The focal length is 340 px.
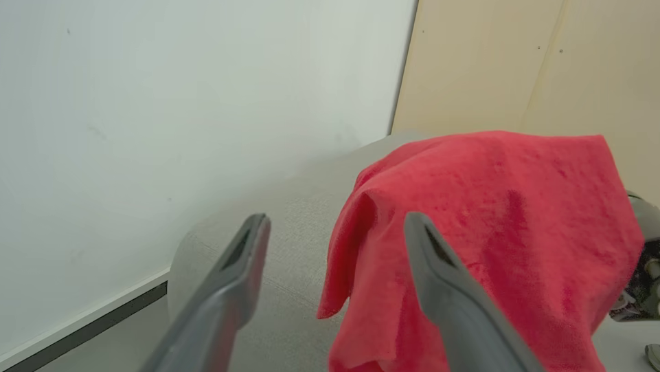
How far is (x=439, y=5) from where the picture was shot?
4.135ft

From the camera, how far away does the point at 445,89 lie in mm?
1343

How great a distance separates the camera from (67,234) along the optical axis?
58.7 cm

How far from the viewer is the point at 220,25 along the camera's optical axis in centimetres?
73.0

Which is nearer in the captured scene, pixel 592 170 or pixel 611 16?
pixel 592 170

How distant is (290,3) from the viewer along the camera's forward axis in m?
0.874

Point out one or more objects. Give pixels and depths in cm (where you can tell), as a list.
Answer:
- seat (275, 285)
- clothing (507, 243): 17.3 cm

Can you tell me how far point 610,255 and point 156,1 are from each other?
28.77 inches

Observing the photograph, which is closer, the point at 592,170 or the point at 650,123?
the point at 592,170

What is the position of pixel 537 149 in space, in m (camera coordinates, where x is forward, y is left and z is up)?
(0.185, -0.116, 0.020)

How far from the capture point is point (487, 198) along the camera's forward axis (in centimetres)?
17.4

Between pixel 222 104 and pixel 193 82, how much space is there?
96 mm

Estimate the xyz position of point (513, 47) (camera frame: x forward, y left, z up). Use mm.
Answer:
(1200, -662, 500)

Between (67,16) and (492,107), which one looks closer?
(67,16)

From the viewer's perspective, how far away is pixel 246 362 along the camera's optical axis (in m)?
0.441

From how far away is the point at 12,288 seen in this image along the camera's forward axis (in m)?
0.533

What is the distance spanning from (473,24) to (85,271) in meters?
1.392

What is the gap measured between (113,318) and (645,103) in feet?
5.338
